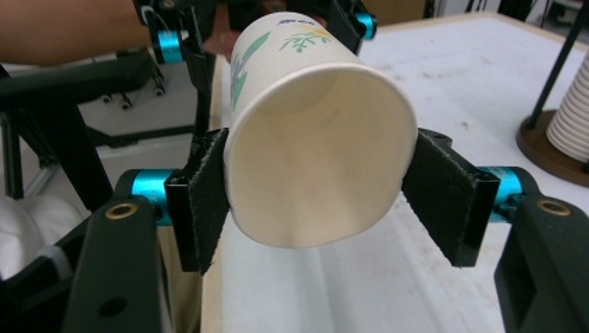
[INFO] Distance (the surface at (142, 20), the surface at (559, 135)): 33.0 cm
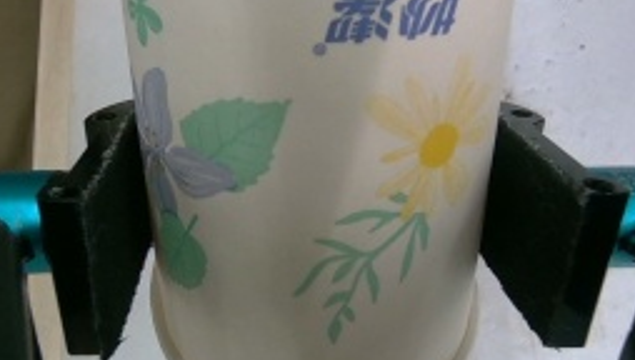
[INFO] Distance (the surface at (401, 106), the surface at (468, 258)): 3.6 cm
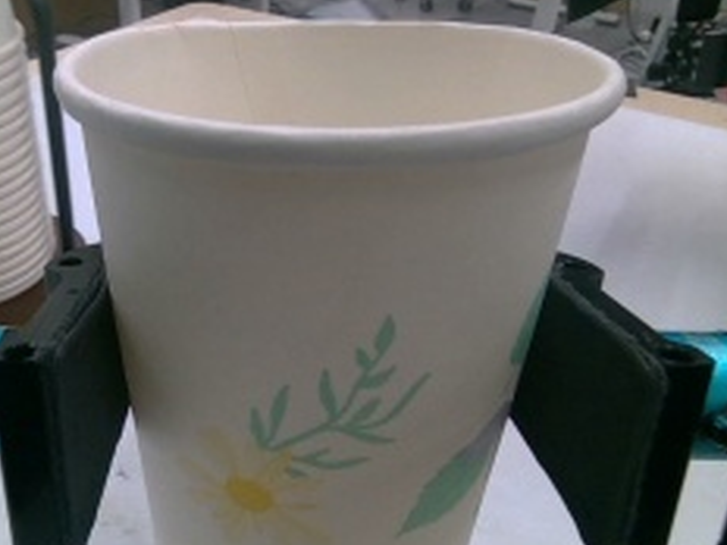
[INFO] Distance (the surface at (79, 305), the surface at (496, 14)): 340.8 cm
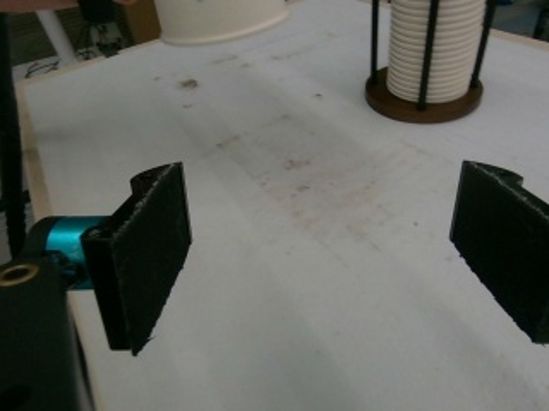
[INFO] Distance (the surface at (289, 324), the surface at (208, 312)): 4.6 cm
